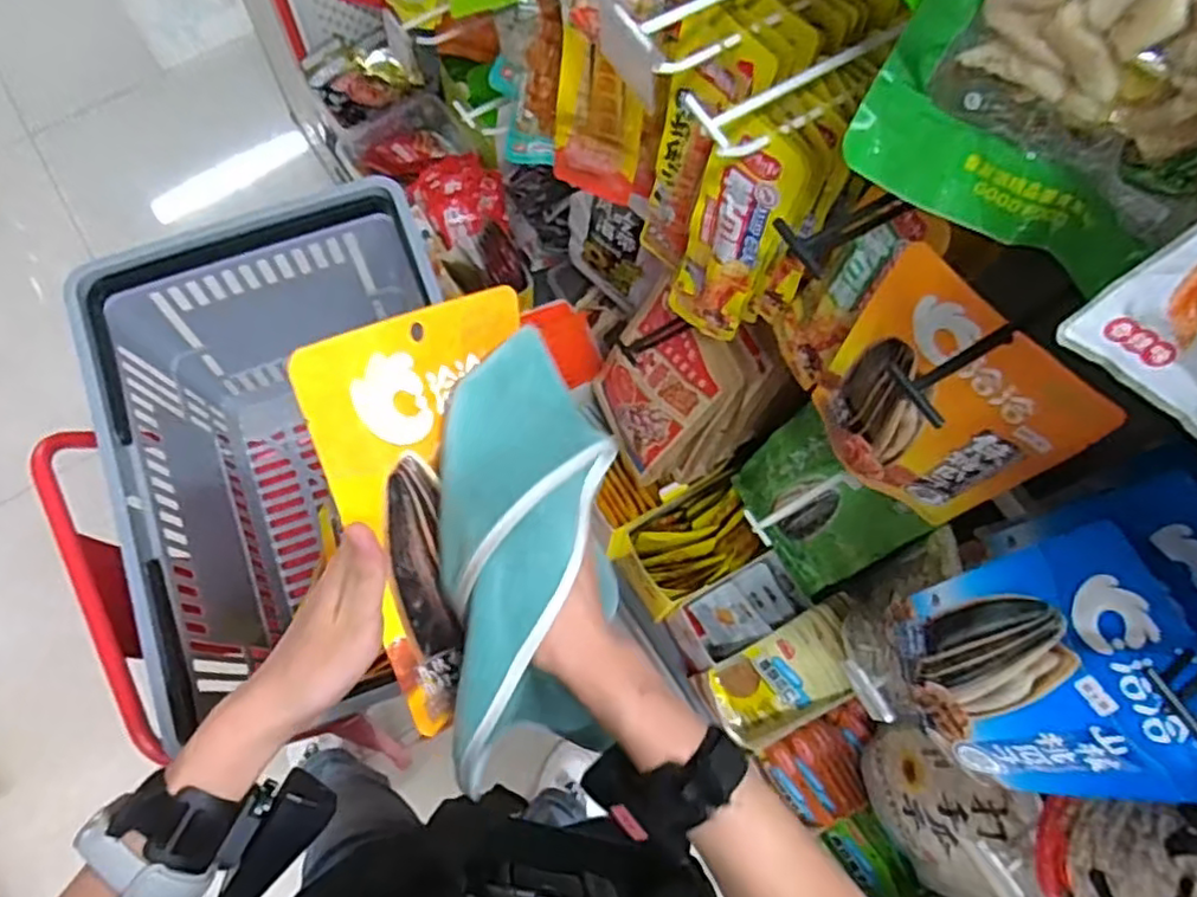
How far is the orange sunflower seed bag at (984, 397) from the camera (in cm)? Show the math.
Edge pixels: (899, 254), (1112, 434)
True size ≈ 19.2 cm
Size in pixels = √((1112 − 899)² + (434 − 254)²) = 279 px
Focal length ≈ 750 px
Distance = focal length × true size ÷ size in pixels = 750 × 19.2 ÷ 279 = 51.6 cm
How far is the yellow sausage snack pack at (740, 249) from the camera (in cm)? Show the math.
Edge pixels: (778, 135), (714, 339)
True size ≈ 16.6 cm
Size in pixels = √((778 − 714)² + (339 − 135)²) = 214 px
Distance = focal length × true size ÷ size in pixels = 750 × 16.6 ÷ 214 = 58.2 cm
